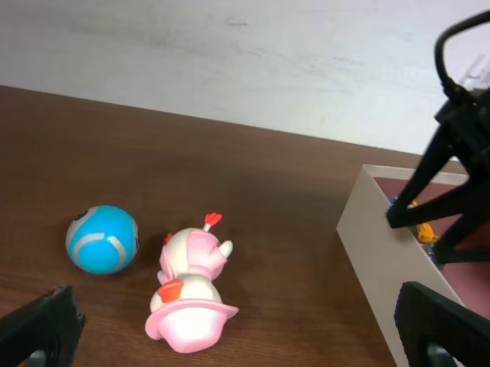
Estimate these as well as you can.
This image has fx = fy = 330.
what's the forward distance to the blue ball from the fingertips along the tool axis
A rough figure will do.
Around 15 centimeters to go.
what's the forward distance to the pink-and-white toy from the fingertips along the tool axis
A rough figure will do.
Around 9 centimeters to go.
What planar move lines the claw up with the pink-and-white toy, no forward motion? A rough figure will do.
Needs 3 centimeters left and 11 centimeters down to point at the pink-and-white toy.
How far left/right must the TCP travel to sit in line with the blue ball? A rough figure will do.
Approximately 11 centimeters left.
